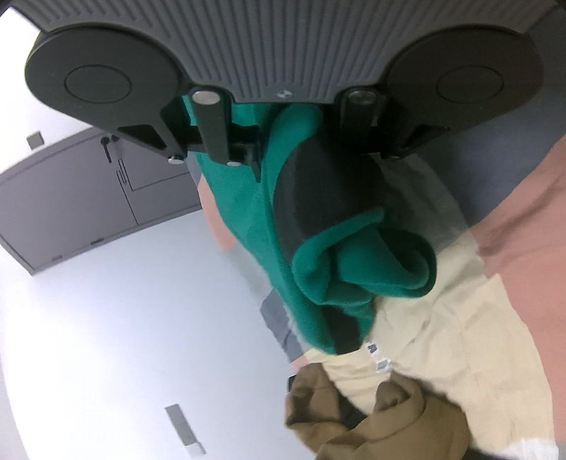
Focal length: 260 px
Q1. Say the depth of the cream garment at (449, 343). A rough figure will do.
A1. Approx. 0.19 m.

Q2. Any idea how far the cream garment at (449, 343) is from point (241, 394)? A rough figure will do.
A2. Approx. 1.49 m.

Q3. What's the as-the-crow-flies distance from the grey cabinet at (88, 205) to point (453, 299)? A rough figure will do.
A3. Approx. 1.96 m.

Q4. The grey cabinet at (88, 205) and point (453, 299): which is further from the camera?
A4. The grey cabinet at (88, 205).

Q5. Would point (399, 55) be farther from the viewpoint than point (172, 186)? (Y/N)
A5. N.

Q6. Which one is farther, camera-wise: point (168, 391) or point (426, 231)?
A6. Point (168, 391).

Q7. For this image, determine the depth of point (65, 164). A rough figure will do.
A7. Approx. 1.14 m.

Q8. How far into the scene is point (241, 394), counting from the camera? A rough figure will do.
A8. Approx. 1.35 m.

